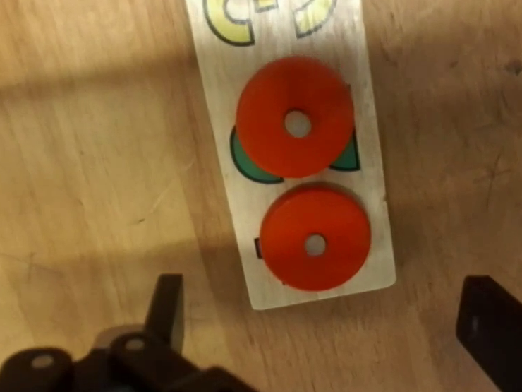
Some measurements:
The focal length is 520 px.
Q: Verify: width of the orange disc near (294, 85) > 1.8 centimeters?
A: Yes
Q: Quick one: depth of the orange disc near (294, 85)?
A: ~15.6 centimeters
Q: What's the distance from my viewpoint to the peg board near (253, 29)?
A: ~17.2 centimeters
